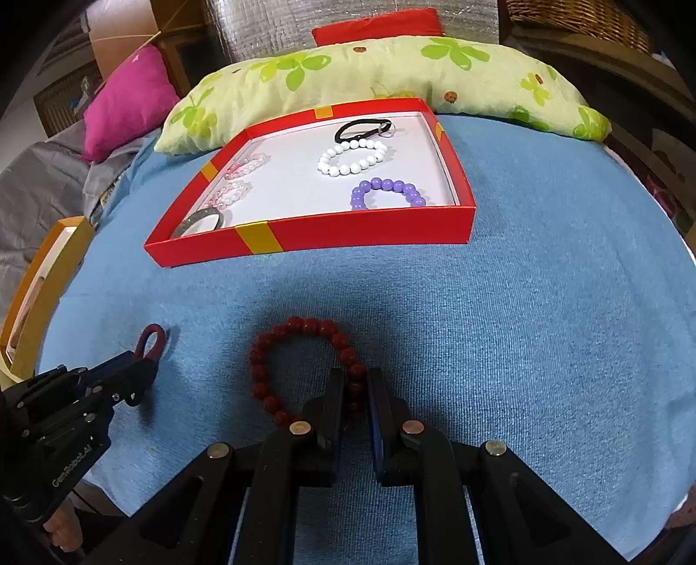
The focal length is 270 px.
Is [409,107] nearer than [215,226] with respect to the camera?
No

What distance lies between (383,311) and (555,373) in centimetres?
10.1

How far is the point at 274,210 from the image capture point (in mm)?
207

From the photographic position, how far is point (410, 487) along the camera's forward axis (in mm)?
95

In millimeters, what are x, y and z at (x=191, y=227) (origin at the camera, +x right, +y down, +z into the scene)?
(-165, -81, 229)

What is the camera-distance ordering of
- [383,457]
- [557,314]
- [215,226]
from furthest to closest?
[215,226] → [557,314] → [383,457]

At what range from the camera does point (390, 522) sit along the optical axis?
0.289ft

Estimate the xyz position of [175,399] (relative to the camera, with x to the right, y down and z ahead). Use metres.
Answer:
(-0.111, 0.058, 0.134)

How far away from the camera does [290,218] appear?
0.498ft

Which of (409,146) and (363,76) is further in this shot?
(363,76)

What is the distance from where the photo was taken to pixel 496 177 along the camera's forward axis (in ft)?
0.65

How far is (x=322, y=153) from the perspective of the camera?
25.2 cm

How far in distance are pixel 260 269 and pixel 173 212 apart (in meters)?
0.15

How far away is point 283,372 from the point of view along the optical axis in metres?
0.13

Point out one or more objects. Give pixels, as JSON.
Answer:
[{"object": "dark red bead bracelet", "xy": [300, 360]}]

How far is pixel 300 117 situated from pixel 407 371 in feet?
1.21

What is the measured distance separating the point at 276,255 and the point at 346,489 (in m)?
0.15

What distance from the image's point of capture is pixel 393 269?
156mm
